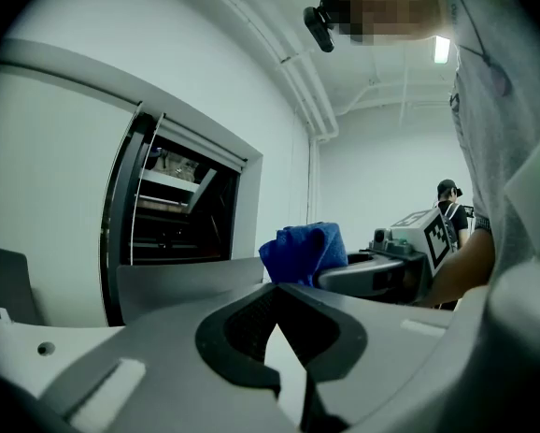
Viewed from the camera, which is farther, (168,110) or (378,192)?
(378,192)

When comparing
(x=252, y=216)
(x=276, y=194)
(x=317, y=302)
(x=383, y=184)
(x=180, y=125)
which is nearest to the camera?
(x=317, y=302)

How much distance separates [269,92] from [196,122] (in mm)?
919

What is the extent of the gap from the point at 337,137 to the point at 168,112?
2357mm

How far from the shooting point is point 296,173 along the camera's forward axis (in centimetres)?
159.0

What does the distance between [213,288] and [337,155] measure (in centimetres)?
236.2

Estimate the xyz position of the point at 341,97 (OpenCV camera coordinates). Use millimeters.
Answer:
(1150, -1953, 1730)

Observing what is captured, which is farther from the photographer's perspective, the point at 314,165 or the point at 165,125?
the point at 314,165

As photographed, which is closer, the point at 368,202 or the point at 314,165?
the point at 368,202

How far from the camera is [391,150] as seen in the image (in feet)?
5.016

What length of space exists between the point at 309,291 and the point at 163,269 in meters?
0.624

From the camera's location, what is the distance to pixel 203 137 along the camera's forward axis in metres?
0.841

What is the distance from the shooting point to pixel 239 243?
1.094 meters

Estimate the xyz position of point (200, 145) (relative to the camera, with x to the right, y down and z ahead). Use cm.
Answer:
(-47.8, -48.2, 85.3)

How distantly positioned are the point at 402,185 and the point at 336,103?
64.26 inches

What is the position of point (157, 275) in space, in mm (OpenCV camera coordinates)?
(-448, 234, 457)

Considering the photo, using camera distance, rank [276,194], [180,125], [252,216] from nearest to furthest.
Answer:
[180,125]
[252,216]
[276,194]

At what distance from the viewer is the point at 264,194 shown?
1.094 m

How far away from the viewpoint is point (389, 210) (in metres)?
1.521

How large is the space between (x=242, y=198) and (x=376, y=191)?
70.29 inches

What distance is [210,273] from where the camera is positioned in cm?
65.1

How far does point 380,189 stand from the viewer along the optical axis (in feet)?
5.279

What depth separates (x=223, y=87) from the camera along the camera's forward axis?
2.382 ft
